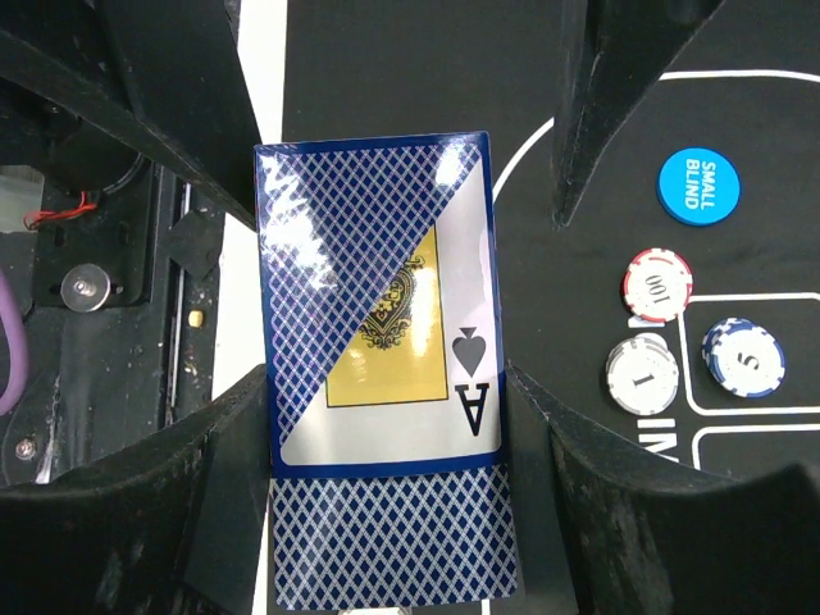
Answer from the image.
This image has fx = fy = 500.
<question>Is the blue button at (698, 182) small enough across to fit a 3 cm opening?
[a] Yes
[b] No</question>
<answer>[b]</answer>
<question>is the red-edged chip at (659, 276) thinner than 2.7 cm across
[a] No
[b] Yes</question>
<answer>[a]</answer>
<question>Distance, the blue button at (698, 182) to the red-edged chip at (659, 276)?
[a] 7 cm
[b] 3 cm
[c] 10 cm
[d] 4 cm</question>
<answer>[a]</answer>
